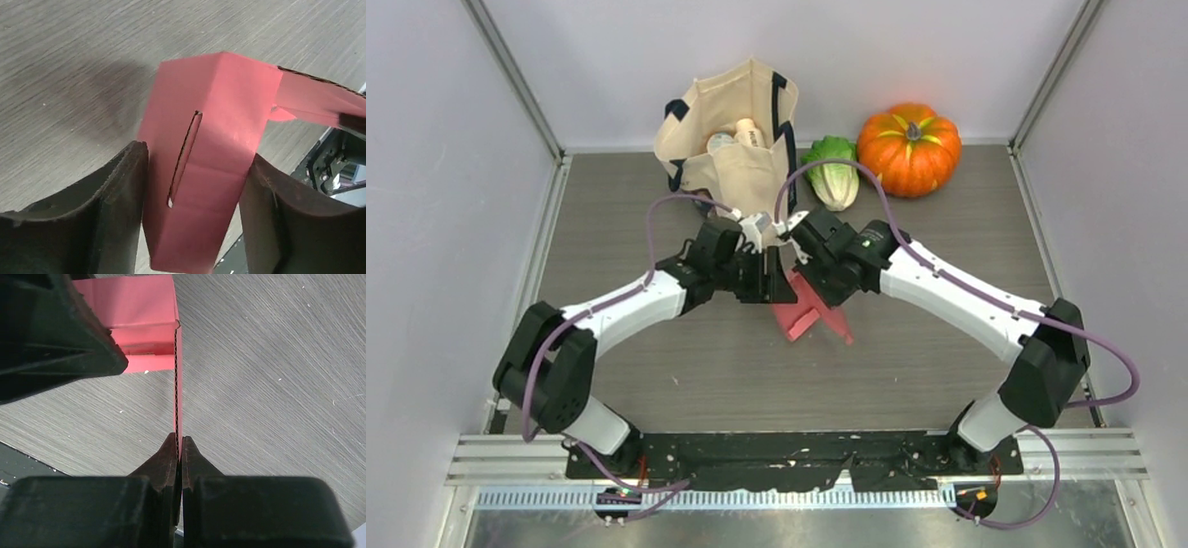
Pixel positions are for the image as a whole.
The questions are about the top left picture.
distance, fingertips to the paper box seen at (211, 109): 2 in.
